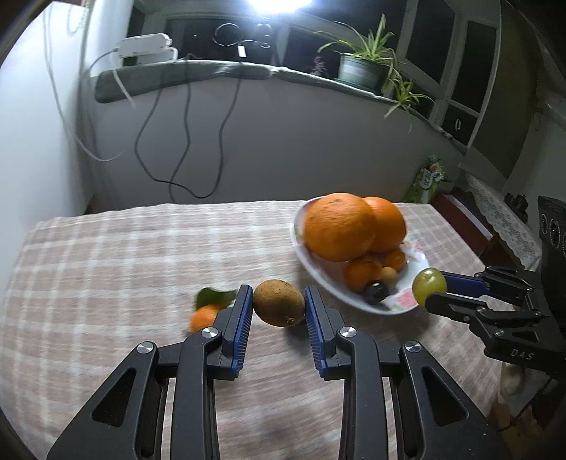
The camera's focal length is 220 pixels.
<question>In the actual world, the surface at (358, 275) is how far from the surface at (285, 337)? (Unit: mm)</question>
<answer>88mm</answer>
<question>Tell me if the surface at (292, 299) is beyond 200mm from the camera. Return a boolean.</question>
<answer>False</answer>
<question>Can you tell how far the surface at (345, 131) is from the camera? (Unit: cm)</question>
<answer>56.7cm</answer>
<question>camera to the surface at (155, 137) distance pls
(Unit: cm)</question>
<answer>39.9cm</answer>
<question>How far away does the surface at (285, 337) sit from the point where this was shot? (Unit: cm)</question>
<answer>16.8cm</answer>
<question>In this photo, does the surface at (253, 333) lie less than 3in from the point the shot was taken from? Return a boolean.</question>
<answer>False</answer>
